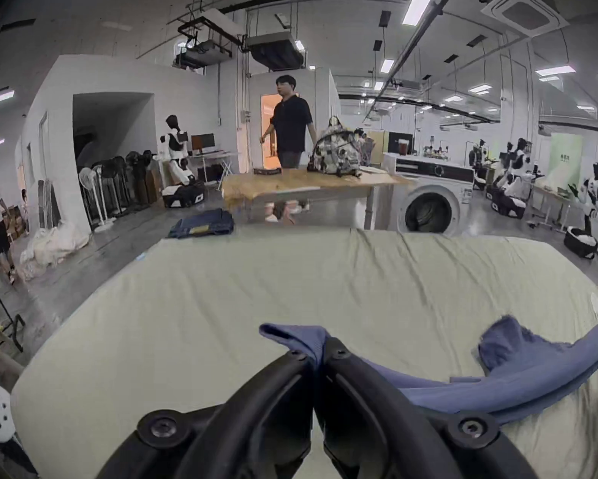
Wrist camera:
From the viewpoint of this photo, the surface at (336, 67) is 6.186 m away.
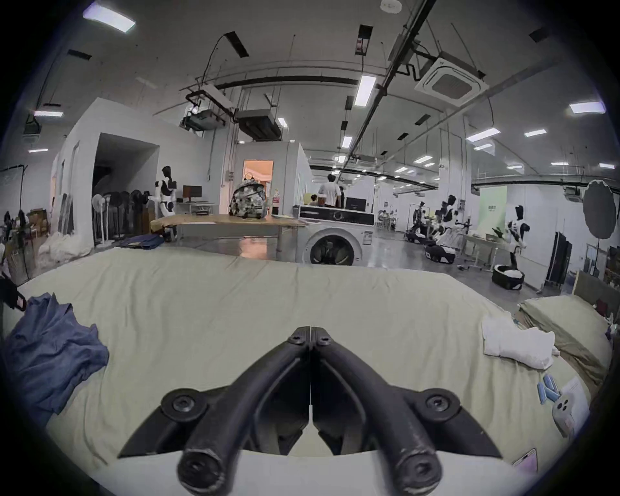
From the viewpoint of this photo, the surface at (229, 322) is 0.391 m away.
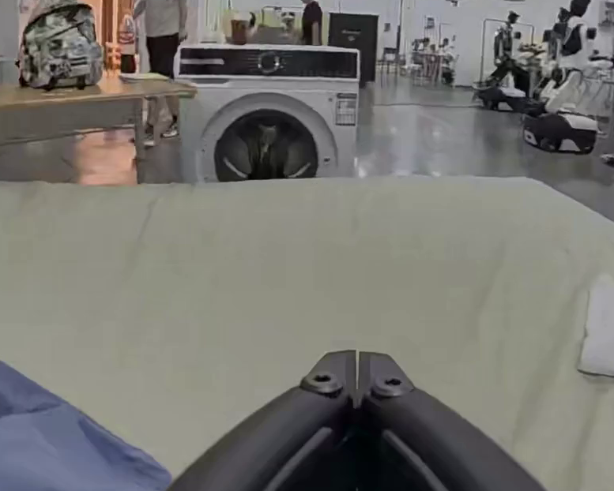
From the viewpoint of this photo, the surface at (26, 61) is 1.124 m away.
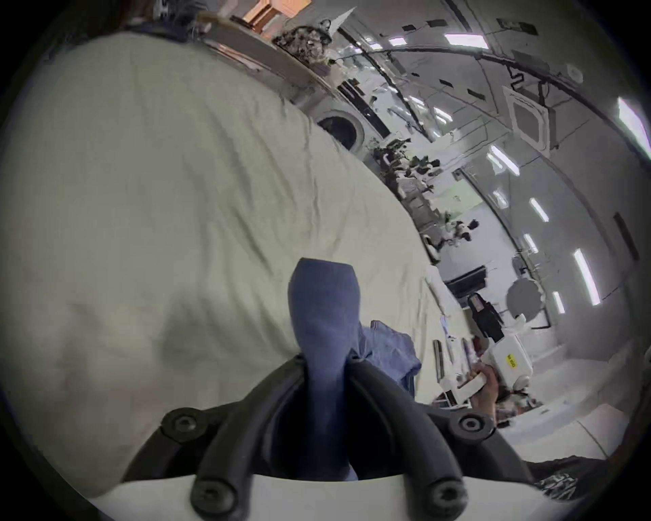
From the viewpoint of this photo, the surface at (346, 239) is 0.444 m away.
